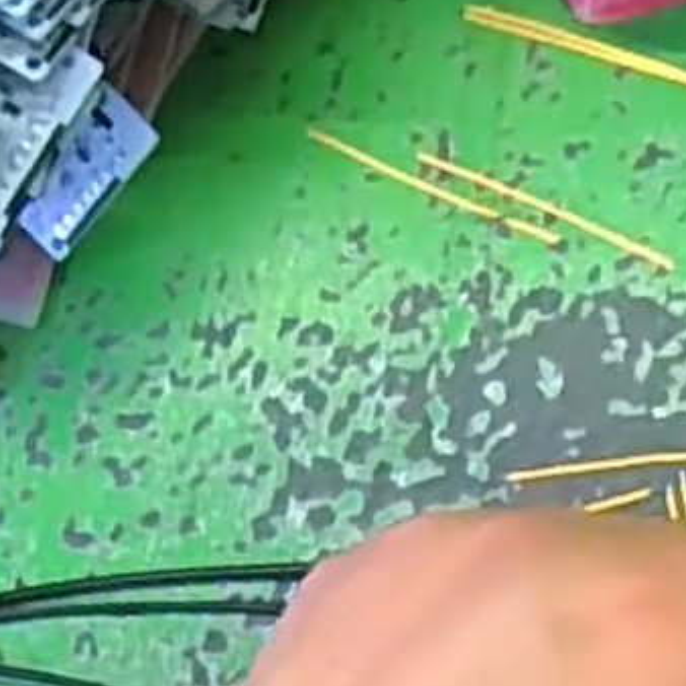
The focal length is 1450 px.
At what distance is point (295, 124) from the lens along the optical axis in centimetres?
29.1

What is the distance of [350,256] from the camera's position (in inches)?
11.09

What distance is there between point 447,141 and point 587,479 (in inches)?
2.81

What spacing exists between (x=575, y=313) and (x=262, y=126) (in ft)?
0.234

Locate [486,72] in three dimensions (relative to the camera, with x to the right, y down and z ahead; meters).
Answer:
(0.028, -0.052, 0.289)

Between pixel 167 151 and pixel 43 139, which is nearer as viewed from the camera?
pixel 43 139

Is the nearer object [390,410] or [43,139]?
[43,139]

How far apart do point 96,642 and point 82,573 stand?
0.013 m

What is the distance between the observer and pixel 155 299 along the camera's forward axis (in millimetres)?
282

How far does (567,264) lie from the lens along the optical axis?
10.88 inches

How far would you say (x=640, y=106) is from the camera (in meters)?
0.284

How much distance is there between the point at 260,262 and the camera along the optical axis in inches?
11.14

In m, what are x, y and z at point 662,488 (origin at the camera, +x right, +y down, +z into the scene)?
(0.058, 0.026, 0.262)

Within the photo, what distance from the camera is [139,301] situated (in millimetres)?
283

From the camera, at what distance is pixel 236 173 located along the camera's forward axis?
28.8cm

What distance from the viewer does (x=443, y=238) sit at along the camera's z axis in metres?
0.281

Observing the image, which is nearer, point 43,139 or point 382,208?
point 43,139

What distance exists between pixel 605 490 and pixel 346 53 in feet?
0.329

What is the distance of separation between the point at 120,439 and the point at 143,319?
2.4 centimetres

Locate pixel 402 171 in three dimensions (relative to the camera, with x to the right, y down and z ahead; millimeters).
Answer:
(12, -32, 286)

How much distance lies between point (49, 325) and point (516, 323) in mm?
90
